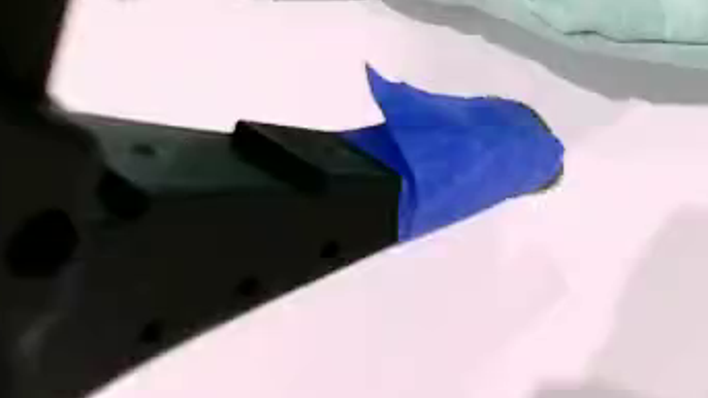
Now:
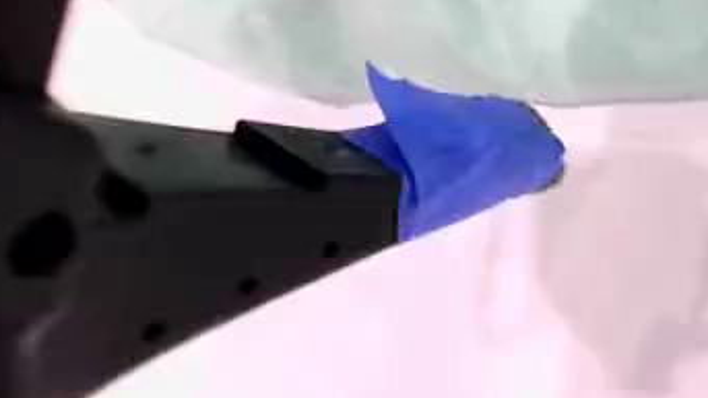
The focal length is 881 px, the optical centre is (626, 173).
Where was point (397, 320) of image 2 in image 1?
[404, 297]
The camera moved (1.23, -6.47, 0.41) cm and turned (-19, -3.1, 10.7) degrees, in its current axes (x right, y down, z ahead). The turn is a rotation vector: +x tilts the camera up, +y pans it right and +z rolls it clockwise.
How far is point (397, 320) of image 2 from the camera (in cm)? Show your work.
Match in image 1: (404, 297)
Lens distortion: too large to triangulate
Estimated depth: about 19.9 cm
